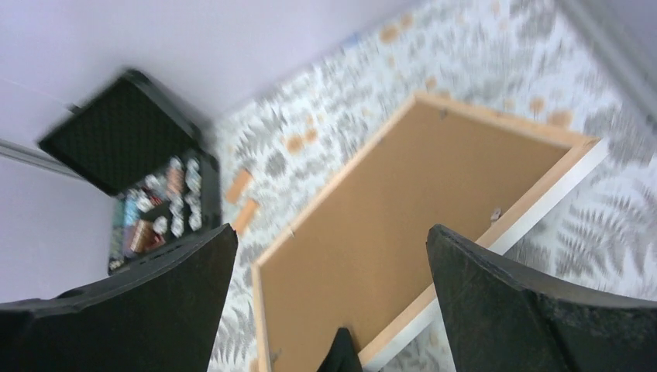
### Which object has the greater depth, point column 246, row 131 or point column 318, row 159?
Point column 246, row 131 sits farther back.

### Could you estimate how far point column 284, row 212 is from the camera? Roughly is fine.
I'd say 65 centimetres.

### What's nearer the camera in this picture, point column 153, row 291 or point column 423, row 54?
Point column 153, row 291 is closest.

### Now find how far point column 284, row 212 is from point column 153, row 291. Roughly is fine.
It comes to 57 centimetres.

